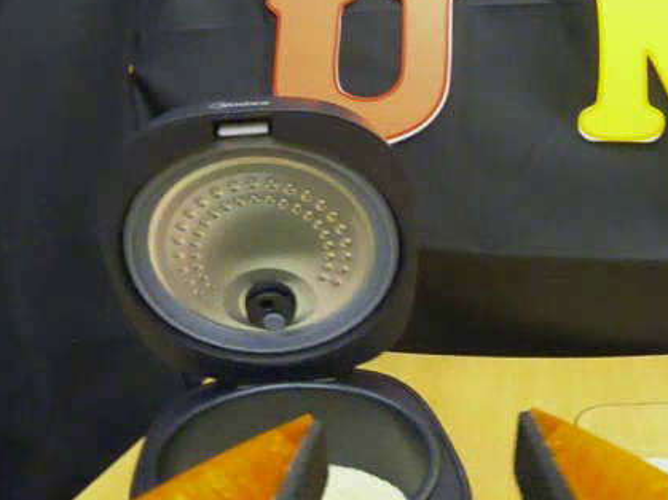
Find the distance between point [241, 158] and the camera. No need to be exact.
302 mm
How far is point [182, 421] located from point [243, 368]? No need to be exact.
69 mm
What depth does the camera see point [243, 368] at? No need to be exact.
382 mm
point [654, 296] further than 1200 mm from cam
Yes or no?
No
